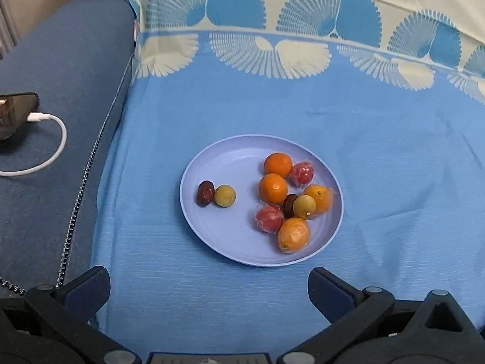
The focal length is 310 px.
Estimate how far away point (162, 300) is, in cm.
29.7
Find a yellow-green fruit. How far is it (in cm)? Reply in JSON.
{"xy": [224, 195], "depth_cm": 35.8}
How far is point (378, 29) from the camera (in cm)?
58.8
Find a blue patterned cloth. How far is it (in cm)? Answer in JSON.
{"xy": [405, 168], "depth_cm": 40.5}
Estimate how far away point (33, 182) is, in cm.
24.7
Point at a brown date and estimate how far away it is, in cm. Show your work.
Location: (205, 193)
Edge pixels: (203, 206), (207, 180)
Size in the image = sqrt((207 - 203)^2 + (206 - 180)^2) = 26 px
Actual size ≈ 3.1 cm
Depth = focal length * actual size / size in the image = 310 * 3.1 / 26 = 37.0 cm
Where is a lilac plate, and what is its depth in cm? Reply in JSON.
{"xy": [220, 225], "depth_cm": 35.0}
